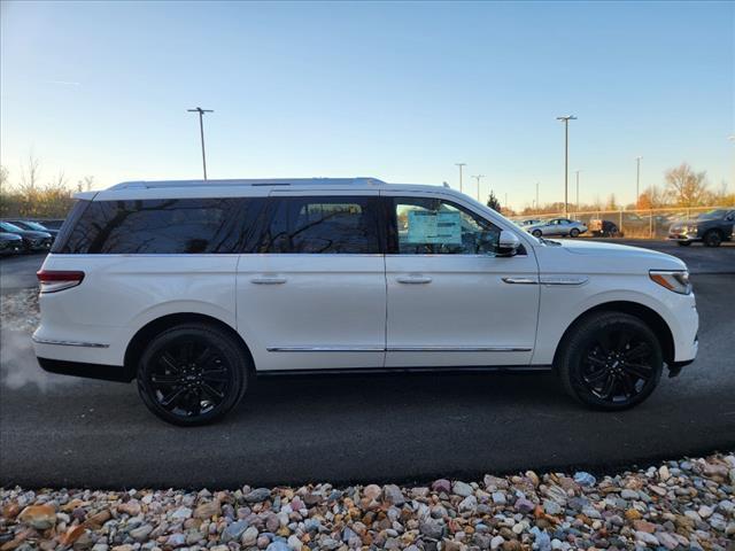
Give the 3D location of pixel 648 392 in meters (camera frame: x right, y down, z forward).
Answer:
(2.29, 0.95, 3.97)

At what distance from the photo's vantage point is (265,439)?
3.66m

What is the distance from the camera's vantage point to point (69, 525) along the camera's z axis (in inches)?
104

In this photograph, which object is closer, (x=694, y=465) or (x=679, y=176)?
(x=694, y=465)

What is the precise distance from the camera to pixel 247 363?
3875 mm

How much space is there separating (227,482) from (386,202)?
2329 mm

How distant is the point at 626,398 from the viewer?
3967 mm

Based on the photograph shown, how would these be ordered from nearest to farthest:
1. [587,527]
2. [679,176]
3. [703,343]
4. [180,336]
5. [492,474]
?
[587,527], [492,474], [180,336], [703,343], [679,176]

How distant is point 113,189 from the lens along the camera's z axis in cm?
393

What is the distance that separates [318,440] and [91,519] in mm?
1503

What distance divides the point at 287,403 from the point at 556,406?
2.34m

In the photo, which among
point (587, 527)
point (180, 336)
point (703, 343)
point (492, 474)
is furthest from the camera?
point (703, 343)

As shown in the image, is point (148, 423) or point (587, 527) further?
point (148, 423)

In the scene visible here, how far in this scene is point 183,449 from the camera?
3.52 meters

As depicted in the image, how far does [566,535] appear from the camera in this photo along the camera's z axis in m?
2.46

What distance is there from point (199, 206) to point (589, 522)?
338 cm

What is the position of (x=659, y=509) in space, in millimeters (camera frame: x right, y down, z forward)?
(1609, 1286, 2678)

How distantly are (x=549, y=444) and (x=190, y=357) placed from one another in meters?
2.77

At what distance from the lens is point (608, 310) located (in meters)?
3.96

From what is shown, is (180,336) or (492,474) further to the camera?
(180,336)

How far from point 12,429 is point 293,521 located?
2.78m

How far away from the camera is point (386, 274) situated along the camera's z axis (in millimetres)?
3801

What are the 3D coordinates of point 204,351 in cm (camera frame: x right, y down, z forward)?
(-126, 59, 379)
